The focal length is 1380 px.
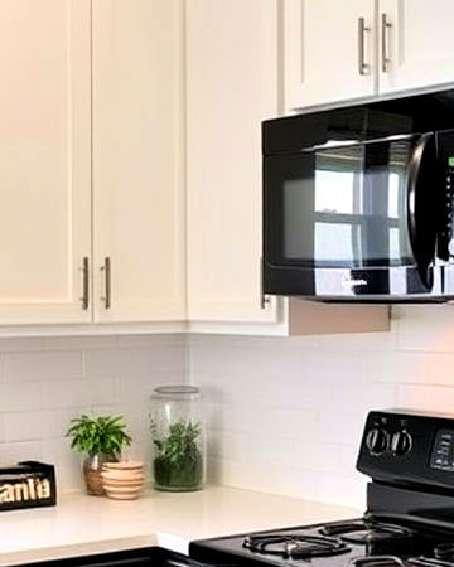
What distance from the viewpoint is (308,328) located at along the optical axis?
3449mm

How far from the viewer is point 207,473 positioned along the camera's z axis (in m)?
4.00

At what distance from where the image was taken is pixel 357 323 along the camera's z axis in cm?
351

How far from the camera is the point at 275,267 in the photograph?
3.34 m

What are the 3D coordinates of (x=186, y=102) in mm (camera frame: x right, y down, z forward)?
(-110, -480, 3700)

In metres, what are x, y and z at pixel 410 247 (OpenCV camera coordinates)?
(0.39, -0.07, 2.95)

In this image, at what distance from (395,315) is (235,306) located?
406 mm

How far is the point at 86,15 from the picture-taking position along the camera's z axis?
3493 mm

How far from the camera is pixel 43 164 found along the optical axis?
3.41m

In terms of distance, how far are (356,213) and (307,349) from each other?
2.35 feet

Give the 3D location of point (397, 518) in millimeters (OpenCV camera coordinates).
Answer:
(413, 568, 3318)

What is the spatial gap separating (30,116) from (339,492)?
1.25m

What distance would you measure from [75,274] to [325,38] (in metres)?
0.84

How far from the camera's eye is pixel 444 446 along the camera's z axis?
3238mm

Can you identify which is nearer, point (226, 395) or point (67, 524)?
point (67, 524)

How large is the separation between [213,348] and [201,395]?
0.14 meters

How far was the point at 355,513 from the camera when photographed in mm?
3512

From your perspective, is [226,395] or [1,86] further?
[226,395]

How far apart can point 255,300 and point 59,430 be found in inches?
28.4

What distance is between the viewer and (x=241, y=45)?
3.52m
